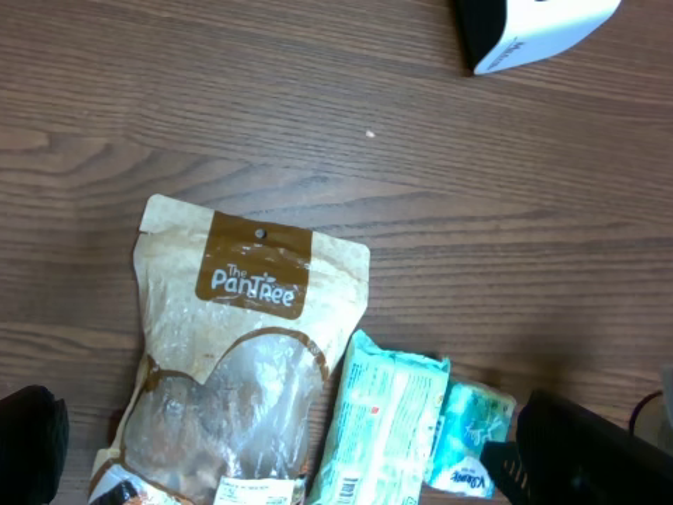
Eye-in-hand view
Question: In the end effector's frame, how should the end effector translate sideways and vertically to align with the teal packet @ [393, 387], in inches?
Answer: right 3.0; down 5.6

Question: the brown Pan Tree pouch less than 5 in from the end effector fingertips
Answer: No

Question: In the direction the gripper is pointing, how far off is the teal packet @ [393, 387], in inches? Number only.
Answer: 6.4

